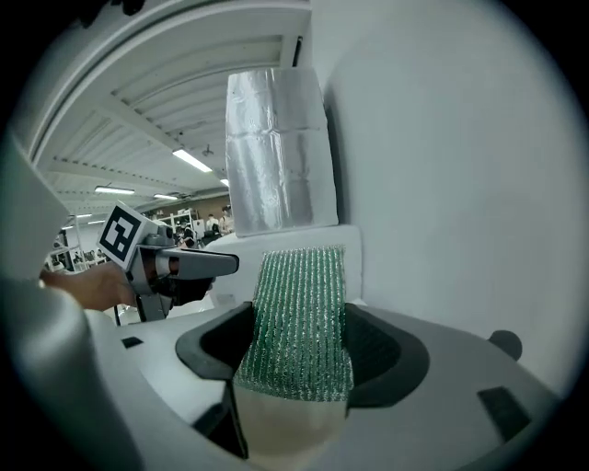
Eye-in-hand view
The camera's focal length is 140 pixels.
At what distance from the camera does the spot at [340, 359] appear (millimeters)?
66 mm.

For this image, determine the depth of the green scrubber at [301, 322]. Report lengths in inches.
3.3 in.

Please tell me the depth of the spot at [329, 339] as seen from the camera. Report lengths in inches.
2.9 in.

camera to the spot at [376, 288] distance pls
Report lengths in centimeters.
36.9 cm.

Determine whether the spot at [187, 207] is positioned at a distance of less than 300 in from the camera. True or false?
True.

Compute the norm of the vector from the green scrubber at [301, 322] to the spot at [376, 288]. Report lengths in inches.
15.2 in.

